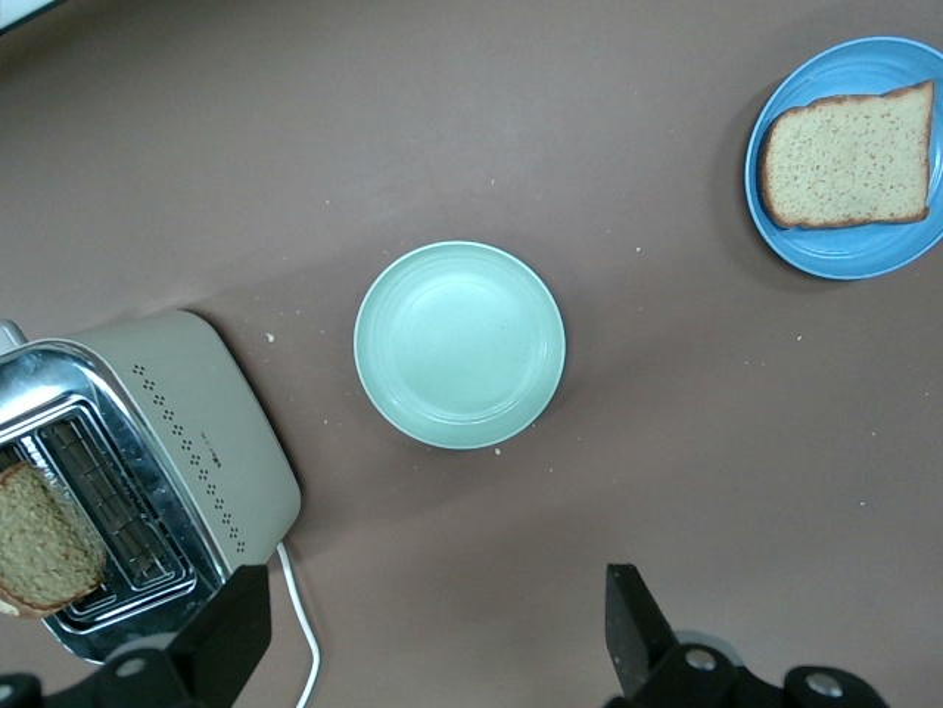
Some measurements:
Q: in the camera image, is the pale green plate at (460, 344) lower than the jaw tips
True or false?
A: False.
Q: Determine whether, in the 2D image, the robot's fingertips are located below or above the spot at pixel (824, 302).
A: In the 2D image, the robot's fingertips are below the spot at pixel (824, 302).
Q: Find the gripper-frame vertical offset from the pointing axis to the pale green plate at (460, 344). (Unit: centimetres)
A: Moving 4.3 cm up aligns it.
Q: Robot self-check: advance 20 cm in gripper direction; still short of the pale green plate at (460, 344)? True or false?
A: true
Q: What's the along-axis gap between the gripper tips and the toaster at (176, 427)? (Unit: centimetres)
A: Roughly 26.9 cm.
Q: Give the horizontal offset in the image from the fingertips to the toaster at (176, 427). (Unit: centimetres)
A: It's 22.0 cm to the left.
